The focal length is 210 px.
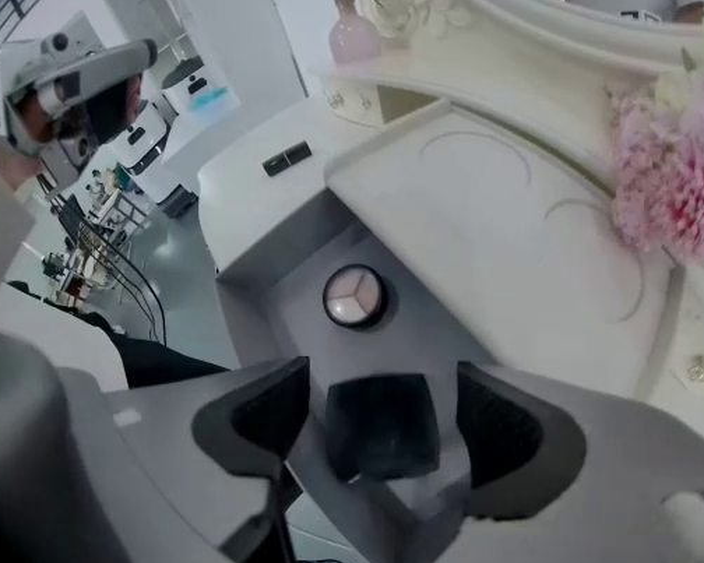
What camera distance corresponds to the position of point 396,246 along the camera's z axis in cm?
11.5

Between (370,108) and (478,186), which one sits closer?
(478,186)

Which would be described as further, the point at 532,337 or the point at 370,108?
the point at 370,108

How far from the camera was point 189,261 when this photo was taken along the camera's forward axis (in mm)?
1650

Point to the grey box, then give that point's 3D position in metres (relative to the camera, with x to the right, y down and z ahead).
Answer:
(284, 295), at (-0.064, 0.014, 0.199)

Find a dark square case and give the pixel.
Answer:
(383, 435)

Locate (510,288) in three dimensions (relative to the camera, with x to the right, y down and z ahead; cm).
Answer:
(7.9, 0.5, 8.8)

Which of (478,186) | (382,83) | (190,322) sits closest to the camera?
(478,186)

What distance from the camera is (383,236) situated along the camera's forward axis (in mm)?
121

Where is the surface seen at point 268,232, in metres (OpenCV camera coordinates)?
(-0.064, -0.036, 0.156)

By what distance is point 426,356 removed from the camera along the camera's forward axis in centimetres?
14.4

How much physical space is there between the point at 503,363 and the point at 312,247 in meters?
0.173

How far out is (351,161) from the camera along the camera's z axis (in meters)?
0.145

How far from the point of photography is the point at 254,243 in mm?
157

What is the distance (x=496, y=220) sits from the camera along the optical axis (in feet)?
0.335

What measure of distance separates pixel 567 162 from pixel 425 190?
0.393 ft

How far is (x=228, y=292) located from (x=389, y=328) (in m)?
0.133

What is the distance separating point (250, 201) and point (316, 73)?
23.8 centimetres

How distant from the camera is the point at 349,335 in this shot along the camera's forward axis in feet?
0.548

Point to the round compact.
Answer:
(352, 298)
